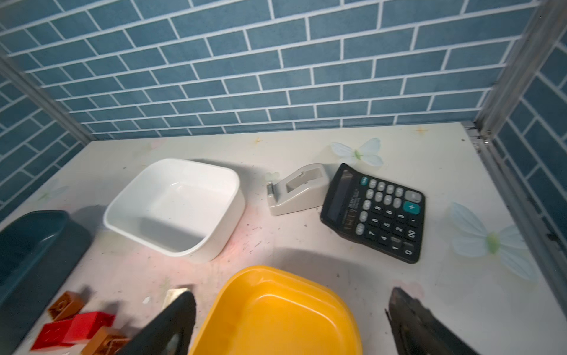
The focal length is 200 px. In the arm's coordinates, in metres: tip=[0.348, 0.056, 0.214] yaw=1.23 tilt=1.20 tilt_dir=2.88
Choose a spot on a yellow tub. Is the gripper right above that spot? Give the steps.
Yellow tub: at (276, 316)
Where the gripper would land: (319, 344)
Gap right in the image ≈ -0.055 m
Gap up in the image ≈ 0.029 m
Image right, in the arm's axes = (cos(yaw), sin(yaw)) = (cos(1.23), sin(1.23)) = (0.334, 0.942)
Image up, in the arm's axes = (-sin(yaw), cos(yaw)) = (-0.942, 0.334)
Move = gap right × image right + gap up × image up = -0.055 × (0.334, 0.942) + 0.029 × (-0.942, 0.334) = (-0.046, -0.042) m
Target = tip + move = (0.348, 0.056) + (-0.046, -0.042) = (0.302, 0.014) m
Distance to move = √((-0.046)² + (-0.042)²) = 0.062 m
Lined up (within 0.02 m)? 0.062 ≥ 0.02, so no
